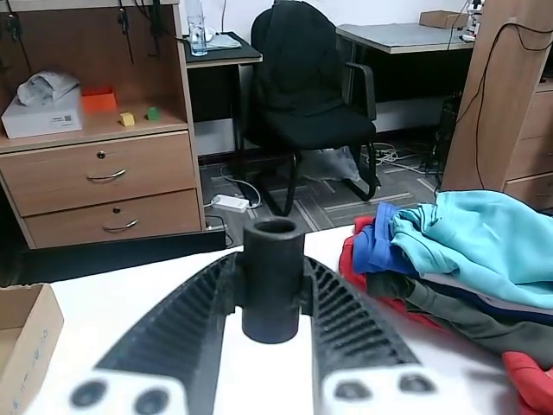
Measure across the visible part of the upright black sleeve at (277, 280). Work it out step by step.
Real size ≈ 1.9 cm
Endpoints: (244, 279), (304, 281)
Apparent size = √((304 - 244)² + (281 - 279)²) = 60 px
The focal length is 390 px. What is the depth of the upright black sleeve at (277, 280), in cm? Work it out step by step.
Depth = focal length × real size / apparent size = 390 × 1.9 / 60 = 12.3 cm
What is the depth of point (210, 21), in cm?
188.7
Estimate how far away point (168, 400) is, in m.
0.074
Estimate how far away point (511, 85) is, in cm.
160.2
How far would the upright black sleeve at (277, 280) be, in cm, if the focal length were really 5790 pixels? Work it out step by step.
Depth = focal length × real size / apparent size = 5790 × 1.9 / 60 = 183.3 cm
